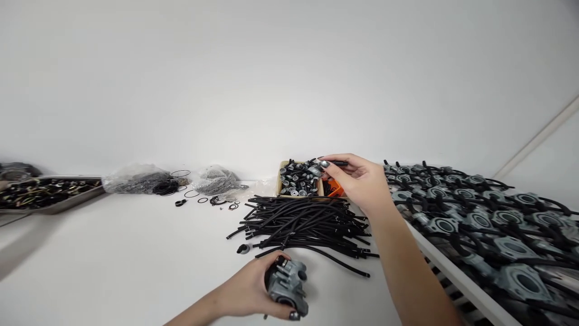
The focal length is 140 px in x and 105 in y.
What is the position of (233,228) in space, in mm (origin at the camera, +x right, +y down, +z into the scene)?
(-151, 236, 380)

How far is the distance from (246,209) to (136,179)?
1.606ft

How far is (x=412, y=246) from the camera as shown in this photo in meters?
0.173

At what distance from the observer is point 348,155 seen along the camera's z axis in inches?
7.80

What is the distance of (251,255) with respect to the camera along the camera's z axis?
12.35 inches

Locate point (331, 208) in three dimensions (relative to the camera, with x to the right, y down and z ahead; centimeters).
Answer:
(11.2, 16.0, 36.7)

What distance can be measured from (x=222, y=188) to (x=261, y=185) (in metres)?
0.147

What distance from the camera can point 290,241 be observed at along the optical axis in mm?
339

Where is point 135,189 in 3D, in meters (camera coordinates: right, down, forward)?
(-0.570, 0.136, 0.521)

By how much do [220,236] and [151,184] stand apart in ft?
1.427

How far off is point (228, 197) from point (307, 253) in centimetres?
34.3

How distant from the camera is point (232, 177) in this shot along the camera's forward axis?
0.585m

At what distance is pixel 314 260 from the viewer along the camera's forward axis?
306 mm

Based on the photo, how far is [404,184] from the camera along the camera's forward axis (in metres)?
0.382

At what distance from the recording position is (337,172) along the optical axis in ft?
0.616

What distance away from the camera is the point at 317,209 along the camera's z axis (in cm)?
35.9

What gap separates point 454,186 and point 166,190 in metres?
0.965
